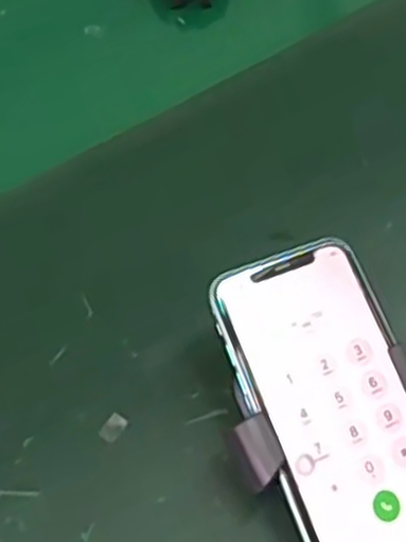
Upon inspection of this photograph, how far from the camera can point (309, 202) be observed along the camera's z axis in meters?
0.438

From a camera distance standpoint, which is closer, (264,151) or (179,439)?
(179,439)

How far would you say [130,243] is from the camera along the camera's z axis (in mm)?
430

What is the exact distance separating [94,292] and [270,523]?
145 millimetres

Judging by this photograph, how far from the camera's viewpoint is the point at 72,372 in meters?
0.399

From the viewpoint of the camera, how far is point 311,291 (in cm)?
36.2

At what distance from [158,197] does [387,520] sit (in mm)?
210

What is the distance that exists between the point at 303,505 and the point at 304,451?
21 mm

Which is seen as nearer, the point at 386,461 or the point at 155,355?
the point at 386,461

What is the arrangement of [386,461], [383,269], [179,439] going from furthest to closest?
[383,269] → [179,439] → [386,461]

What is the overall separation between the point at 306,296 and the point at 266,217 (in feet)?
0.290

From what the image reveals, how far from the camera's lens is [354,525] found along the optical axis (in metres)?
0.332

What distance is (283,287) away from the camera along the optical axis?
360 millimetres

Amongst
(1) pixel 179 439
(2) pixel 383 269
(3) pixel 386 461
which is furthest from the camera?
(2) pixel 383 269

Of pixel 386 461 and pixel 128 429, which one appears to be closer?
pixel 386 461

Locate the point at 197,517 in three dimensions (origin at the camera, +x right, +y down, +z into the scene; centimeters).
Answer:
(-0.1, 10.8, 36.6)

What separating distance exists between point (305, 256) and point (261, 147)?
11.0 cm

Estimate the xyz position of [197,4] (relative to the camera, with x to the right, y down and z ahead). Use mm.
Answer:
(-5, -185, 516)

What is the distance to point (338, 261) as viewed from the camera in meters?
0.367

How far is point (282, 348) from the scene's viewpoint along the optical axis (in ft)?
1.156

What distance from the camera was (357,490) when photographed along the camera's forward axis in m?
0.337

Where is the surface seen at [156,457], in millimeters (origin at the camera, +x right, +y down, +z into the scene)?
(-20, 85, 378)
